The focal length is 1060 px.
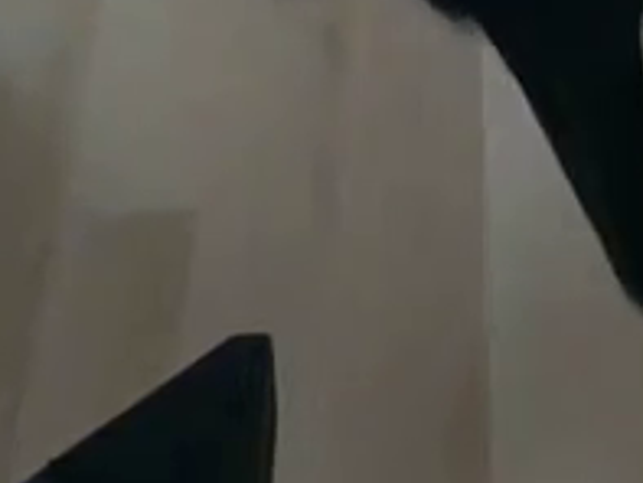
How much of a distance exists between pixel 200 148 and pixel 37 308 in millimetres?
67

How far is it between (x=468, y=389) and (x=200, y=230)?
0.093 m

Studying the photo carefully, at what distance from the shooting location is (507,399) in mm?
275

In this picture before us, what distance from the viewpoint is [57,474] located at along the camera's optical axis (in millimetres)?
75

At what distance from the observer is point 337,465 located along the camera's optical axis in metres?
0.275

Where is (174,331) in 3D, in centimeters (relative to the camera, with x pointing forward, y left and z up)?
(30.1, 4.1, -2.5)

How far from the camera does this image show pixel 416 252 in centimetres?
29.9

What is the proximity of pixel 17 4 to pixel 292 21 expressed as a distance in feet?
0.324

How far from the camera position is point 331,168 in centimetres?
31.6

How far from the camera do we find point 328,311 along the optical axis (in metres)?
0.295

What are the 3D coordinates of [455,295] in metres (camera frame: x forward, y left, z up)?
(0.291, -0.037, -0.015)

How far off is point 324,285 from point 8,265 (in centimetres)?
9.6

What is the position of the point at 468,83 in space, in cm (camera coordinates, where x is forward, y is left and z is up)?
(32.2, -4.5, 4.9)

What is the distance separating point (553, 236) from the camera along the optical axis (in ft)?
0.962

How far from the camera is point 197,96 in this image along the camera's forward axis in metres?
0.337

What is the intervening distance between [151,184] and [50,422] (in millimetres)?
76

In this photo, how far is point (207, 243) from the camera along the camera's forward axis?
0.312m
